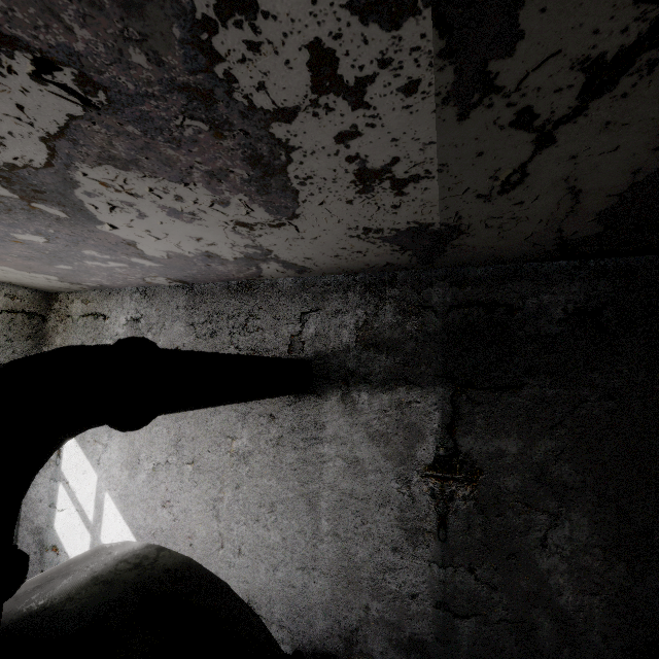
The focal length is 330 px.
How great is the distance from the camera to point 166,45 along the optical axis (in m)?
1.65

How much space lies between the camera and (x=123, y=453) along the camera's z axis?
263 inches

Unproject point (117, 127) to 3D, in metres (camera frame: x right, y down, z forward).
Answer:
(-1.43, -1.37, 2.23)

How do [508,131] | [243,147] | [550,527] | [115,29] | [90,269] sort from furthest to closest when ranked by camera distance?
[90,269] → [550,527] → [243,147] → [508,131] → [115,29]

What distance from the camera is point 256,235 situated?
4.02m

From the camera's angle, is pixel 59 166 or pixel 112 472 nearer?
pixel 59 166

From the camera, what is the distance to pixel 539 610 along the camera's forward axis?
13.7 feet

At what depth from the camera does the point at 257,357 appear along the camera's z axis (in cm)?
418

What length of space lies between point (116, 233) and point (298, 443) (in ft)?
13.1

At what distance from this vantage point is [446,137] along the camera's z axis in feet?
7.29

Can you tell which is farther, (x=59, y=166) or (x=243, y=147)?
(x=59, y=166)

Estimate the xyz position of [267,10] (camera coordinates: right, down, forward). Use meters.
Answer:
(-0.28, -1.42, 1.47)

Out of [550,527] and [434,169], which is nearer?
[434,169]

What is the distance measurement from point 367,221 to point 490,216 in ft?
4.07

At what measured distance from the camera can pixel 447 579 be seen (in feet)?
14.9

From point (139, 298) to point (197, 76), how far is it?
6.23 m

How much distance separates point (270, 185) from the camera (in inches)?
114

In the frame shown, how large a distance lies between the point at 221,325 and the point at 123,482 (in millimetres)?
3776

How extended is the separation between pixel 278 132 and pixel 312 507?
16.9 ft

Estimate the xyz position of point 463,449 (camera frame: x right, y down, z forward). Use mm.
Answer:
(1899, 1695, 4656)

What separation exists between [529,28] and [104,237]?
473 centimetres

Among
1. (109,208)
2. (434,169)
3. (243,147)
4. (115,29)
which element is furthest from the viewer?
(109,208)

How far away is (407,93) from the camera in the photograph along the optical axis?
1.88 metres
